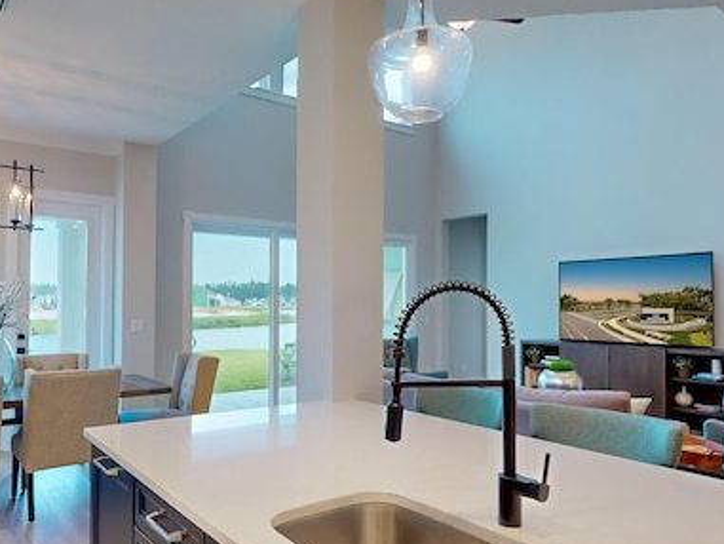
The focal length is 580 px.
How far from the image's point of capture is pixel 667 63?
19.3 ft

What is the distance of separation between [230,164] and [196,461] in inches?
192

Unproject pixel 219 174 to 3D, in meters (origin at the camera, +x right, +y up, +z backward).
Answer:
(-1.48, 1.01, -5.89)

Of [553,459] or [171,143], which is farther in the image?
[171,143]

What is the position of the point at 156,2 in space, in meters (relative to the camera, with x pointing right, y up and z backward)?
(-0.99, 1.28, -2.73)

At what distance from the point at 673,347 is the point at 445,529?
16.9ft

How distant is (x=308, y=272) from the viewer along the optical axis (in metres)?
2.75

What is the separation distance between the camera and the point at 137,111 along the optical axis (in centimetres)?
432

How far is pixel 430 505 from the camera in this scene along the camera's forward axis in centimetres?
122

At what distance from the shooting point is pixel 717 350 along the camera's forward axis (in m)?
5.29

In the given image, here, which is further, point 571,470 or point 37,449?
point 37,449

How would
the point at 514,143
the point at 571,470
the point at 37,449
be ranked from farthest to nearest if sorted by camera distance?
the point at 514,143
the point at 37,449
the point at 571,470

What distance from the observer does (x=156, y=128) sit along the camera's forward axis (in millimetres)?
4764

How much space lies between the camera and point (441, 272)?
783cm

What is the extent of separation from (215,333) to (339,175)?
373 centimetres

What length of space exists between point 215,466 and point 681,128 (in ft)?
19.1

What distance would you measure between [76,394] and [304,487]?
97.6 inches

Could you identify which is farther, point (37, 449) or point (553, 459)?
point (37, 449)

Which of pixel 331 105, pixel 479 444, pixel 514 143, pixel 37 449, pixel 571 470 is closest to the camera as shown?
pixel 571 470

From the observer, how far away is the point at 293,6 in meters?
2.80

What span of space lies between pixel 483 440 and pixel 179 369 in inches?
120

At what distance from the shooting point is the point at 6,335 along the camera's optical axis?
468 centimetres

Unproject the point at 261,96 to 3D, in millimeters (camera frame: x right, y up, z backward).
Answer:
(-1097, 1883, -6201)
